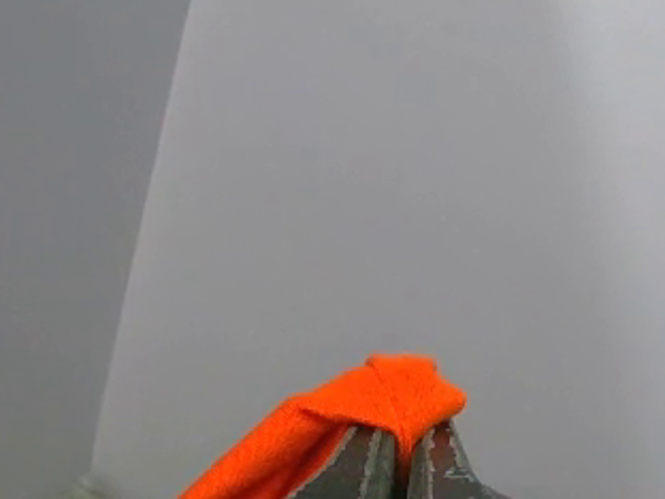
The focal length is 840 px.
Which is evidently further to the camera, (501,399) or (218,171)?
(218,171)

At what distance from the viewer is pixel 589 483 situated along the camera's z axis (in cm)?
82.4

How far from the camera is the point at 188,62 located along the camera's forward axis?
89.7cm

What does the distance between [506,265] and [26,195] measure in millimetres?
442

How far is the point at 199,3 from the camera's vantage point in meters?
0.877

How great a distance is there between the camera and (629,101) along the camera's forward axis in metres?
0.730

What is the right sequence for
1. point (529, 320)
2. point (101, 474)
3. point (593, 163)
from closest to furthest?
point (593, 163), point (529, 320), point (101, 474)

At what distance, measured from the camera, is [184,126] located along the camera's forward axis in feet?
3.008

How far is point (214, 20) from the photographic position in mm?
875

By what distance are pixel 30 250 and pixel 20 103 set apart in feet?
0.487

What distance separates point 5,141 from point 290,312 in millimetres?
327

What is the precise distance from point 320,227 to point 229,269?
124 millimetres

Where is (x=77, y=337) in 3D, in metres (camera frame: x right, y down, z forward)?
(-0.274, 0.098, 0.946)

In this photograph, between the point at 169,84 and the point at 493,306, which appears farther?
the point at 169,84

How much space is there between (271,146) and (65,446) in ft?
1.443

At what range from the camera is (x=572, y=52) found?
74.2 cm

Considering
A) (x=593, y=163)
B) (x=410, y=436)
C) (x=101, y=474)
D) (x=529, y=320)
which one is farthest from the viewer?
(x=101, y=474)

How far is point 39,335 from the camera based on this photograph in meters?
0.882

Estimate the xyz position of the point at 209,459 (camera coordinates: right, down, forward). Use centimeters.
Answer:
(-14.5, 25.2, 100.9)

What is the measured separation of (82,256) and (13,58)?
9.58 inches

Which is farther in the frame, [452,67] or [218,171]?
[218,171]

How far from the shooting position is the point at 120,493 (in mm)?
1064

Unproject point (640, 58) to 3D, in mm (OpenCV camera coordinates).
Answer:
(270, -168, 719)
